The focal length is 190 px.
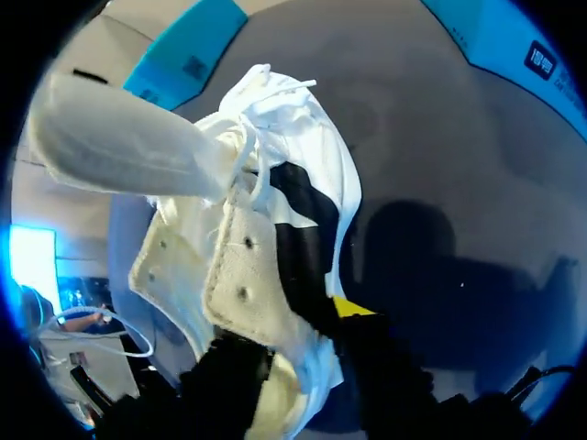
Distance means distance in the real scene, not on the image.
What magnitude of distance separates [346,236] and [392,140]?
8.9 centimetres

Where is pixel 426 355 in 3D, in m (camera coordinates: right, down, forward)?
(0.102, 0.111, 0.114)

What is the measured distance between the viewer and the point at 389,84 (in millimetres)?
139

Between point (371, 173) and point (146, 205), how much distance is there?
38.6 cm

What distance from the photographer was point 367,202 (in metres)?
0.143

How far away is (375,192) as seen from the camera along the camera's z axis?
0.464ft

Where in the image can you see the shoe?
(249, 230)

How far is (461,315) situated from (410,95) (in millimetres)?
199

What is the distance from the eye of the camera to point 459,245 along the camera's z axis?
11.4 centimetres

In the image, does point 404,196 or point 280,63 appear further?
point 280,63

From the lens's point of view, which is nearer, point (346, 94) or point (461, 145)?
point (461, 145)

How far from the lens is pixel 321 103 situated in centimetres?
16.2

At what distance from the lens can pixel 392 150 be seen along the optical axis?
13.8cm

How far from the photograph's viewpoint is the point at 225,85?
0.727 ft

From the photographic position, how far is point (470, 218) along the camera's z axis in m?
0.111

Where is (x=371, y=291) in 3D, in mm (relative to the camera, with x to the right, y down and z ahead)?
(50, 51, 137)

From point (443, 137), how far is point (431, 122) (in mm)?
17

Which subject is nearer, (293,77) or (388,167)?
(388,167)
